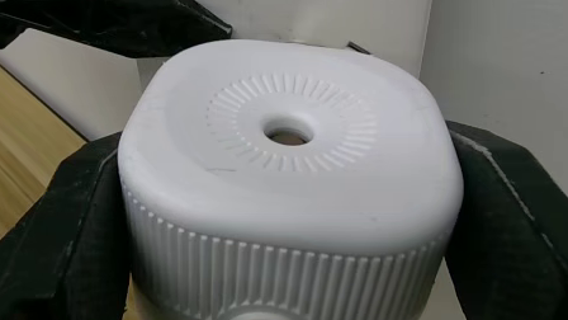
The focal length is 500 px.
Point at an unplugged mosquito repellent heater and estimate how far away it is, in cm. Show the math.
Pixel: (290, 173)
Opposite edges: (126, 199), (448, 237)
Size in the image = √((448 − 126)² + (237 − 199)²) = 324 px
True size ≈ 4.8 cm
Depth = focal length × true size / size in the image = 500 × 4.8 / 324 = 7.4 cm
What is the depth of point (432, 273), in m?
0.076
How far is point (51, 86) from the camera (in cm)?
47.0
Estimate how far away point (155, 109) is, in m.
0.087
